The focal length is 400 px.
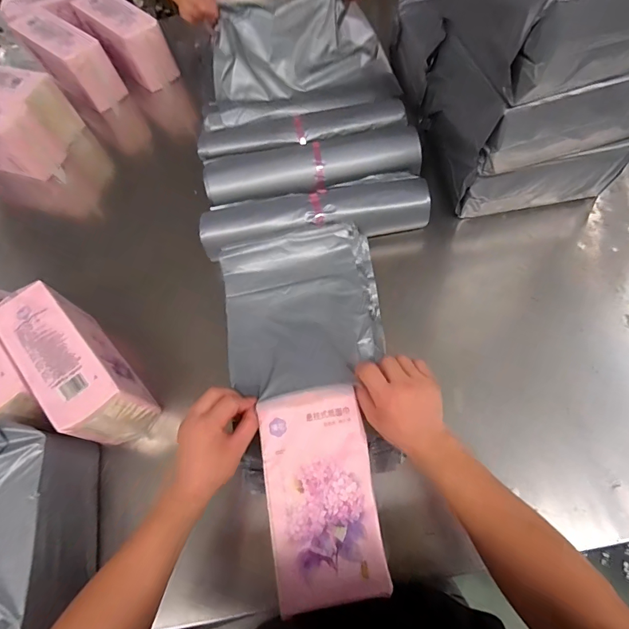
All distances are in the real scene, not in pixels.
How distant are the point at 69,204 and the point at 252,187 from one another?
45.3 centimetres

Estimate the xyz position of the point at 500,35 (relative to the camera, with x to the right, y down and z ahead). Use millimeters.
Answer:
(229, -341, 475)

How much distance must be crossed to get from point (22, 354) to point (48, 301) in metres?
0.081

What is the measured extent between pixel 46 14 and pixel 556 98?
3.619 feet

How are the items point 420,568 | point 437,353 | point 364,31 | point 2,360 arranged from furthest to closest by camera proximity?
point 437,353
point 364,31
point 2,360
point 420,568

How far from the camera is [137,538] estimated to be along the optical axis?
1.410 feet

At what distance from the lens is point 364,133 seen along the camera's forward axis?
0.773m

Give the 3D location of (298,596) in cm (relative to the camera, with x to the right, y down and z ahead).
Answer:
(-1.6, 31.5, 44.7)

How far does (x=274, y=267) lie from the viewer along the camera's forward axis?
0.684m

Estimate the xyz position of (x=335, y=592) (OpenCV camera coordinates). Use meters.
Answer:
(0.025, 0.313, 0.449)

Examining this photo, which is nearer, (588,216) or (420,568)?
(420,568)

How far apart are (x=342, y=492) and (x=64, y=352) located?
417mm

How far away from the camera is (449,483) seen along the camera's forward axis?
1.394 ft

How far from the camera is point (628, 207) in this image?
717 millimetres

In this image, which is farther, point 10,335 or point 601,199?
point 601,199

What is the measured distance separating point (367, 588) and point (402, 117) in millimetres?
768

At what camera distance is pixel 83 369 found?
555mm

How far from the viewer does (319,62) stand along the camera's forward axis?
2.934 feet

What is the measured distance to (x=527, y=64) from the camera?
457 millimetres

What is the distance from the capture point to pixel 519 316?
3.036 feet

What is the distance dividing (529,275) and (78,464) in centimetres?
89.8

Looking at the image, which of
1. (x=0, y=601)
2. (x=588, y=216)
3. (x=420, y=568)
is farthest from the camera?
(x=588, y=216)

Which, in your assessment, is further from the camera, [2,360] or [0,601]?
[2,360]
